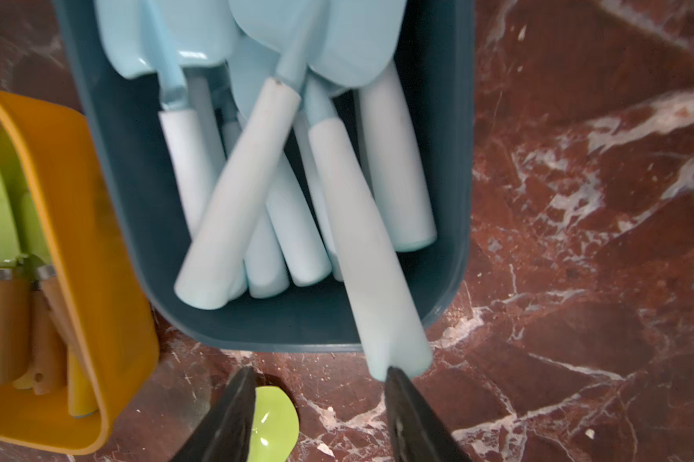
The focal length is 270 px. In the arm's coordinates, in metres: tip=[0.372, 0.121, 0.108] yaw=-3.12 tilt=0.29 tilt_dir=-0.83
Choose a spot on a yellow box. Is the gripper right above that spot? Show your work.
Yellow box: pixel (21, 418)
Going straight down, the gripper lands at: (343, 288)
Offset right in the image: about -0.264 m
Offset up in the image: about -0.127 m
Image right, in the arm's axes = (cos(yaw), sin(yaw)) = (cos(-3.12), sin(-3.12)) = (-1.000, -0.022)
Image up, in the arm's axes = (-sin(yaw), cos(yaw)) = (0.022, -1.000)
Move = offset right * image right + offset up * image up = -0.264 * (-1.000, -0.022) + (-0.127) * (0.022, -1.000) = (0.261, 0.133) m
Goal = tip + move = (0.372, 0.121) + (0.261, 0.133) = (0.633, 0.254) m
Length of the move = sqrt(0.261^2 + 0.133^2) = 0.293 m
Lined up (within 0.02 m)? 0.293 >= 0.02, so no
